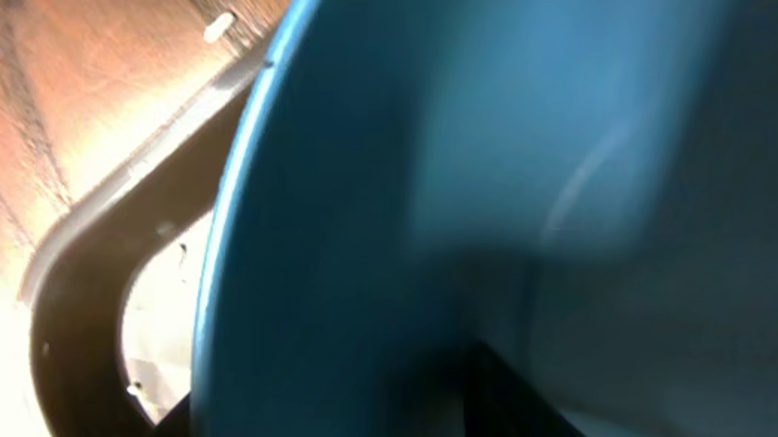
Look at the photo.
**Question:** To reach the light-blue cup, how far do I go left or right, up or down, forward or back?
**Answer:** Head 3.0 cm right, 4.1 cm up and 0.6 cm forward.

